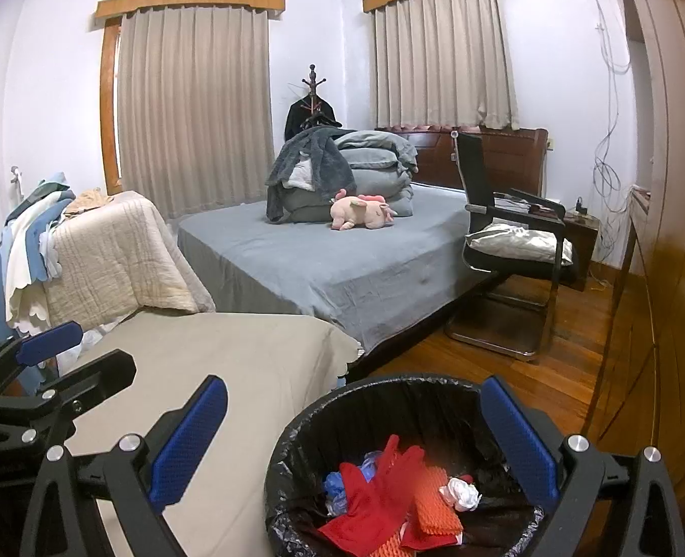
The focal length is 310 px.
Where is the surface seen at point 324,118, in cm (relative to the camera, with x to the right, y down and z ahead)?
(-19.0, -160.1, 279.9)

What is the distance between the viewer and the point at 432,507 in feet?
0.986

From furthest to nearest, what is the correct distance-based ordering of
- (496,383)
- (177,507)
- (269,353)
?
(269,353), (177,507), (496,383)

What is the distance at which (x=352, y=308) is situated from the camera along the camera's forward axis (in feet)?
3.279

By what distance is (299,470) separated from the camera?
1.048 ft

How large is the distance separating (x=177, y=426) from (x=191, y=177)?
9.120 ft

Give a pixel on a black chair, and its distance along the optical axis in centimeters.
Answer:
[515, 261], 105.7 centimeters

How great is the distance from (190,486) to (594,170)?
2.565 metres

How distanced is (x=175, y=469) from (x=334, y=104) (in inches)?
141.17

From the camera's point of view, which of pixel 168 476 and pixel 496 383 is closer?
pixel 168 476

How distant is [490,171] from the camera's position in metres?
2.164

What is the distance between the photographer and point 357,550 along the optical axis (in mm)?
265

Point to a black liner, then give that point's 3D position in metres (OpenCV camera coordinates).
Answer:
(283, 518), at (-0.063, 0.242, 0.241)

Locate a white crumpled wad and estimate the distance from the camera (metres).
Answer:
(462,493), 0.309 metres

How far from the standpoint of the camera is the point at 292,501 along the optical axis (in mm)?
268

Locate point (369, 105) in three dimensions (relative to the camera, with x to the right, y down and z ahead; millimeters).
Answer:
(270, -1839, 2927)

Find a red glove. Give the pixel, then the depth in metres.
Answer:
(374, 503), 0.336 metres

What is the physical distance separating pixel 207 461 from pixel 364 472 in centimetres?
22.5

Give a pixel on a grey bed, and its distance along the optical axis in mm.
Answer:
(333, 266), 1001 mm

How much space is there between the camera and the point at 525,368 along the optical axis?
1.101 metres

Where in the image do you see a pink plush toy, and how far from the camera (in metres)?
[361,213], 1.415 metres

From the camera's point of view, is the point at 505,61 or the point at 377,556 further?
the point at 505,61

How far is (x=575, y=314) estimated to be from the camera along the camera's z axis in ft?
4.649
